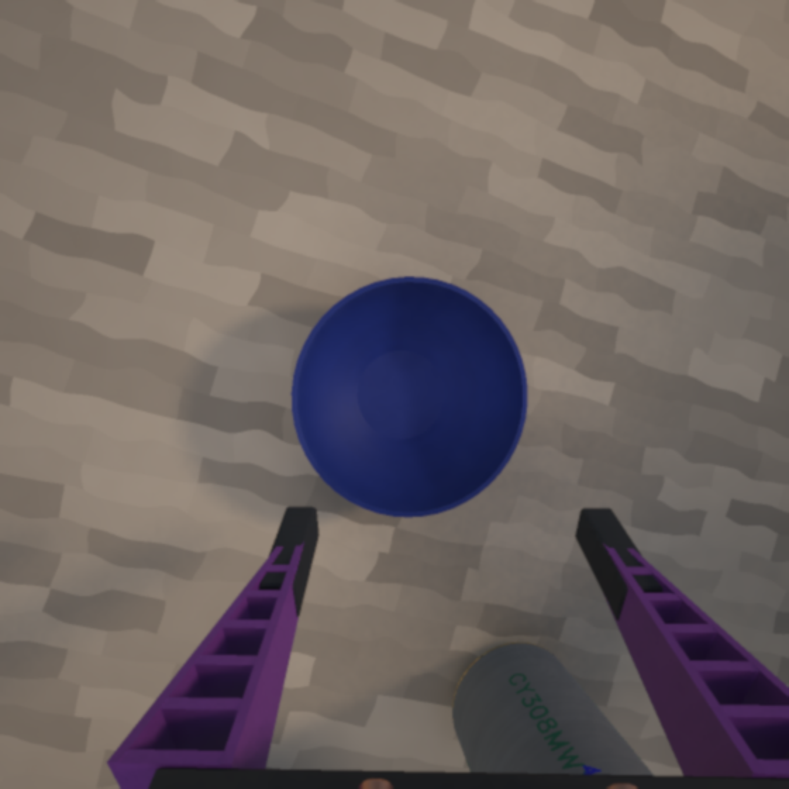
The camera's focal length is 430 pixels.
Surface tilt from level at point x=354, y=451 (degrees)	40
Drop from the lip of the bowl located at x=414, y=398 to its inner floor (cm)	3.1
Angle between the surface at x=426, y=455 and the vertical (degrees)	54
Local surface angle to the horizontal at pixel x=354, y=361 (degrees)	34
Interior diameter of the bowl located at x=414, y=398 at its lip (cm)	9.6
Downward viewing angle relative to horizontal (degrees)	80
